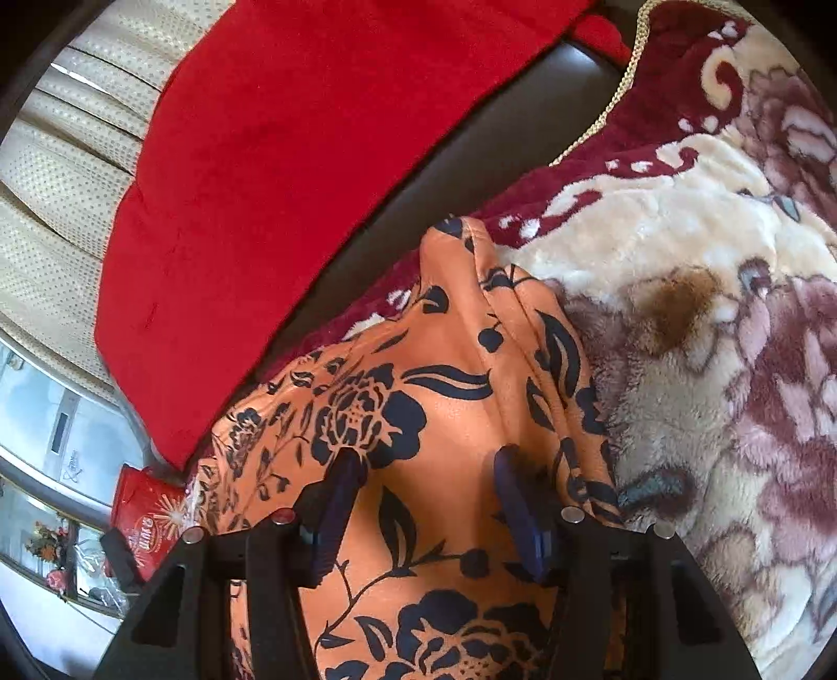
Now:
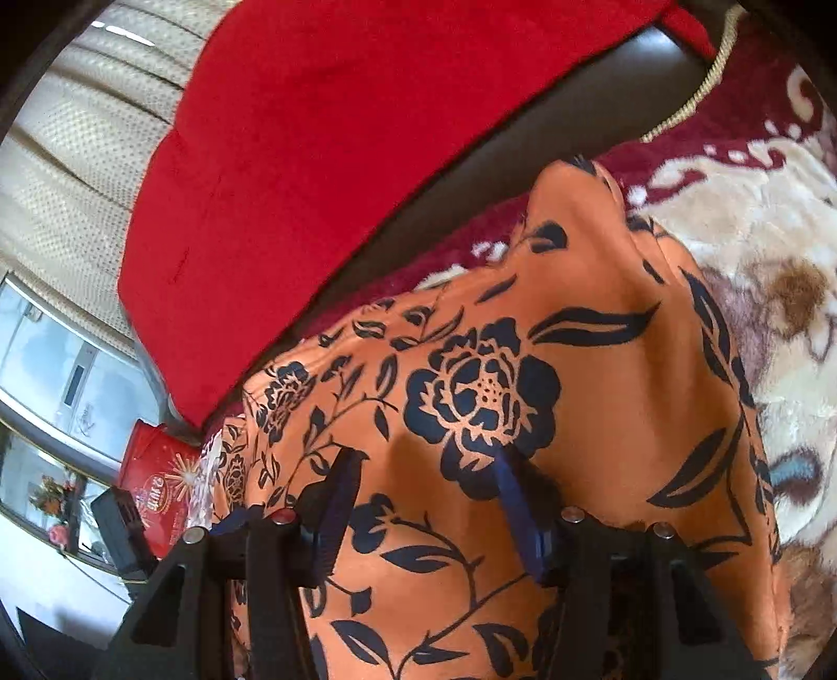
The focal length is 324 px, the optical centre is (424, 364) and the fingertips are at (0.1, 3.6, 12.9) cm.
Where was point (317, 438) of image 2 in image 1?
[264, 471]
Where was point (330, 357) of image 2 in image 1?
[275, 403]
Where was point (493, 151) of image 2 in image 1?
[414, 192]
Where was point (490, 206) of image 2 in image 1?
[406, 253]
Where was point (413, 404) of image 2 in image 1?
[317, 436]
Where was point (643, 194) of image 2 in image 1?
[536, 226]
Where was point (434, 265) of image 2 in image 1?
[359, 314]
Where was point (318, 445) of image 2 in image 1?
[264, 477]
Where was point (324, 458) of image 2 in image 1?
[267, 487]
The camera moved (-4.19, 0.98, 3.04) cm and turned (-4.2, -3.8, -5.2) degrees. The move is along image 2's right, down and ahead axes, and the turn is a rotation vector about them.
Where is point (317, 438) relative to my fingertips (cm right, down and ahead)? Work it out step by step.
Same point in image 1: (264, 471)
Lens distortion: too large to triangulate
Depth by eye ≈ 18.3 cm
Right of the camera ≈ -6.4 cm
Down from the camera ≈ 4.4 cm
From the fingertips = (right, down, depth) - fingertips = (-6.4, 4.4, 18.3) - (0.1, 3.6, 12.9) = (-6.5, 0.8, 5.4) cm
Between the fingers? no
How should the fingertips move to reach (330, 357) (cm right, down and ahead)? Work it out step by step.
Same point in image 1: (275, 403)
Lens distortion: too large to triangulate
Depth by eye ≈ 23.1 cm
Right of the camera ≈ -6.9 cm
Down from the camera ≈ -0.6 cm
From the fingertips = (right, down, depth) - fingertips = (-6.9, -0.6, 23.1) - (0.1, 3.6, 12.9) = (-7.0, -4.2, 10.2) cm
Between the fingers? no
